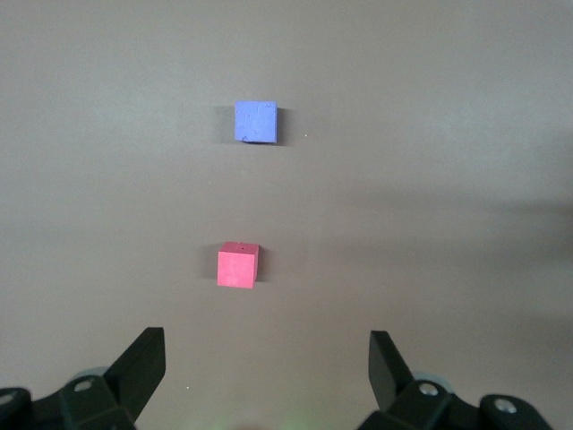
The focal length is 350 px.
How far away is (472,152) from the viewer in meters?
0.59

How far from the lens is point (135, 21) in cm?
55.3

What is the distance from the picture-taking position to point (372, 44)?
55.5 cm

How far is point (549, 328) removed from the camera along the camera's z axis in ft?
2.11

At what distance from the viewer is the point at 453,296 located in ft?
2.08

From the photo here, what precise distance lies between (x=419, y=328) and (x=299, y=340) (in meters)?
0.23

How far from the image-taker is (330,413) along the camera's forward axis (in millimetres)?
683

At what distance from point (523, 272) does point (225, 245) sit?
1.767 ft

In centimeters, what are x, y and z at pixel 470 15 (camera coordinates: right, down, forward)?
(28.8, -32.3, 54.6)

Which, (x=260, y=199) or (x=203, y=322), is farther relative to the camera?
(x=203, y=322)

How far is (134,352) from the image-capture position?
0.13m

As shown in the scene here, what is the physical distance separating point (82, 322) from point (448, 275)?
687 millimetres

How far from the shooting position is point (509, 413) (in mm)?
92

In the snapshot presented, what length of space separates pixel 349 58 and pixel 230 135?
0.23m

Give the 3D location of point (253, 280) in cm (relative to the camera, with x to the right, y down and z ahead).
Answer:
(-5.9, 10.3, 57.6)

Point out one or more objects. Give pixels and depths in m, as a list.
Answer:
- red-pink cube (239, 265): 0.570 m
- purple-blue cube (255, 122): 0.524 m

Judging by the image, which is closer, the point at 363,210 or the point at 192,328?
the point at 363,210
